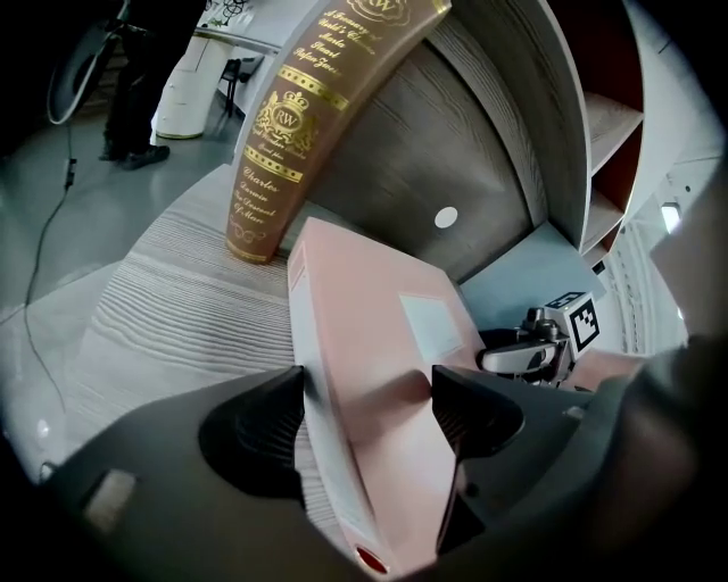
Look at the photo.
Relative to the camera, is the dark wooden back panel seen at (456, 149) nearer than point (490, 362)?

No.

Relative to the camera, is point (309, 300) nearer than point (209, 241)?

Yes.

Relative to the camera, is point (245, 358) nearer than point (449, 181)?

Yes.

Relative to the camera, is point (304, 166) nearer than point (510, 266)?

Yes.

I'd like to know the distance between point (490, 362) and the dark wooden back panel seen at (456, 149).

Approximately 30.4 cm.

